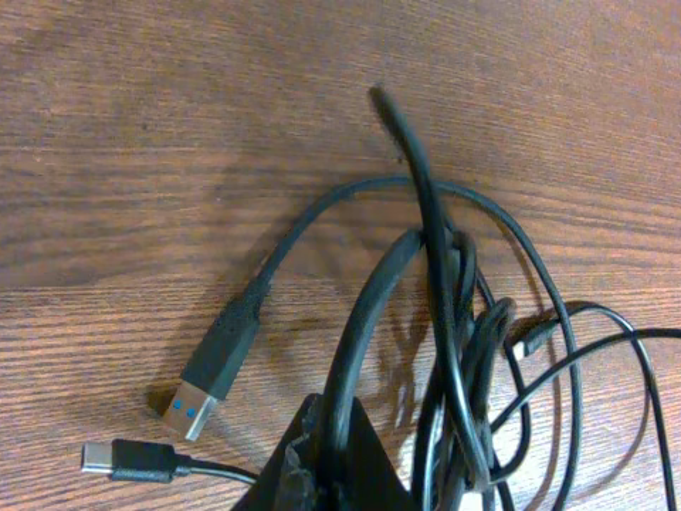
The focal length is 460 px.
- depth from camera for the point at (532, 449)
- 20.3 cm
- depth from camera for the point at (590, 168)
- 23.9 cm
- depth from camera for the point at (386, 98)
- 17.8 cm
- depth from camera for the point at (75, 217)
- 12.9 cm
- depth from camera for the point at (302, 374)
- 15.6 cm
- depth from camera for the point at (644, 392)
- 24.6 cm
